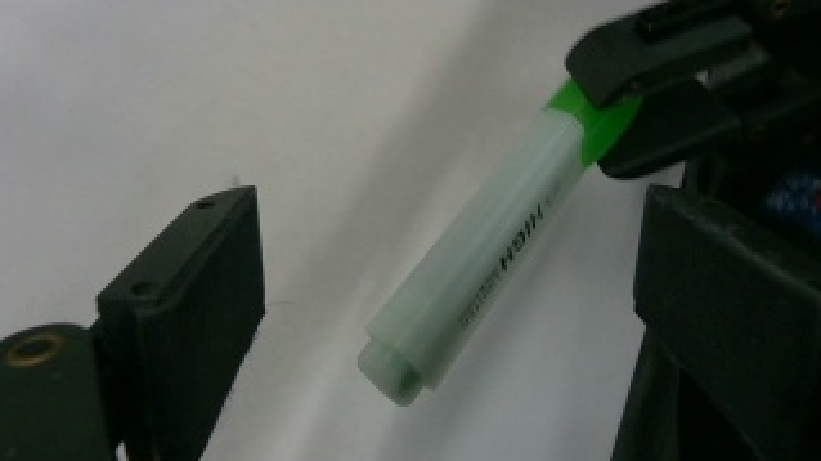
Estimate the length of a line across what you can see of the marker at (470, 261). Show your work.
Physical size ≈ 9.0 cm
Endpoints: (379, 386), (588, 102)
Size in the image = sqrt((588 - 379)^2 + (386 - 102)^2) = 353 px
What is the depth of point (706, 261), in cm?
8.2
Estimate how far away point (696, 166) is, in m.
0.235
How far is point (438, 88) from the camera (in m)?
0.231
